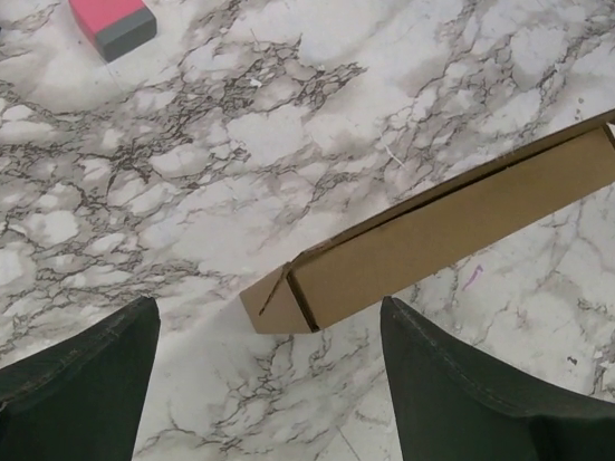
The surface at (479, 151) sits 40.3 centimeters from the camera.
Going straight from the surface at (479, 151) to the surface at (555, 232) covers 9.3 centimeters.
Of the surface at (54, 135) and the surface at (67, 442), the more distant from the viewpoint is the surface at (54, 135).
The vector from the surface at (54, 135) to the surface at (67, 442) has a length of 28.1 centimeters.
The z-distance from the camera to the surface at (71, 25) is 33.4 centimeters.
